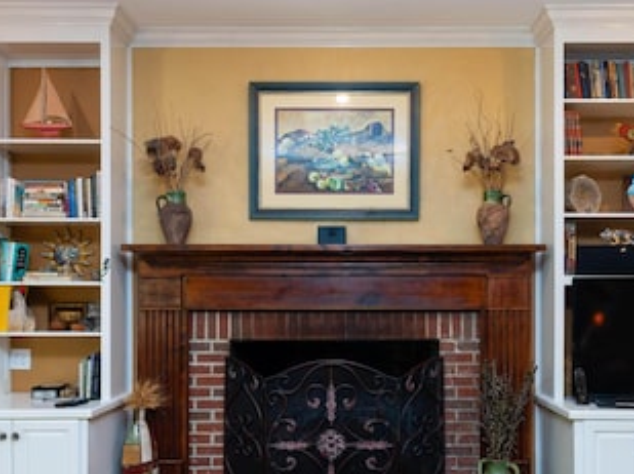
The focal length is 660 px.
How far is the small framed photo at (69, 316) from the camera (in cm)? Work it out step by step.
Opposite edges: (48, 316), (85, 316)
Physical size ≈ 19.9 cm
Apparent size = 85 - 48 = 37 px
Distance = focal length · physical size / apparent size = 660 · 19.9 / 37 = 355.0 cm
